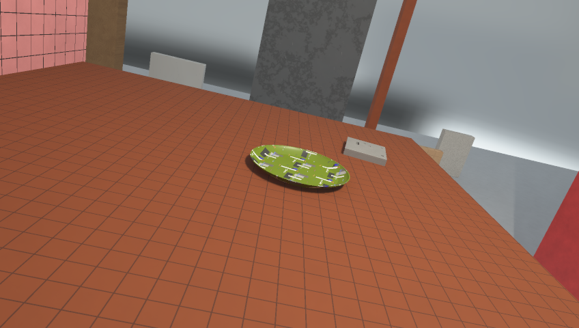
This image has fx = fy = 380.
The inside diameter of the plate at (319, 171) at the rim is 15.3 cm.
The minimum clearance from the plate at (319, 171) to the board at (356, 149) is 9.4 cm.
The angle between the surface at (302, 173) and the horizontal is 0°.
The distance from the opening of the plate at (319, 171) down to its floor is 1.0 cm.
